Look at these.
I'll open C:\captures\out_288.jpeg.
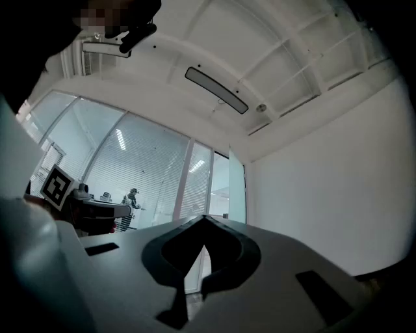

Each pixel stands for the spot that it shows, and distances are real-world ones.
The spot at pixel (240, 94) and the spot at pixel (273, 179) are 2.1 metres apart.
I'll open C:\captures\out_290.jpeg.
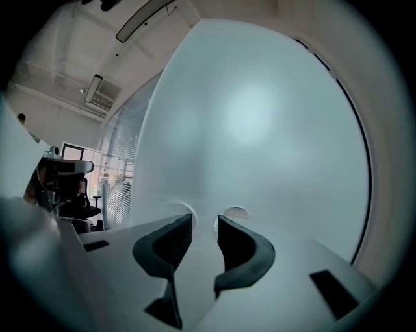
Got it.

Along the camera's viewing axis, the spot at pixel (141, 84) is 1.1 metres out.
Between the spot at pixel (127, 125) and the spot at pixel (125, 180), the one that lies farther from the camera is the spot at pixel (127, 125).
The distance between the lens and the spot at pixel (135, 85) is 1.1 metres.
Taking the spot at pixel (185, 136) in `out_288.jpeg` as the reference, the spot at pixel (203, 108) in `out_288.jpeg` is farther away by 0.6 metres.
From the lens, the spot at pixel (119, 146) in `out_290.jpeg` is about 1.0 metres away.
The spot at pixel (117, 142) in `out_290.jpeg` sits 1.0 metres from the camera.
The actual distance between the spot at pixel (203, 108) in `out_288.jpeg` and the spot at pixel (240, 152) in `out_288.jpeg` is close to 1.4 metres.
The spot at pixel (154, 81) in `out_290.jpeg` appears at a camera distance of 0.9 metres.
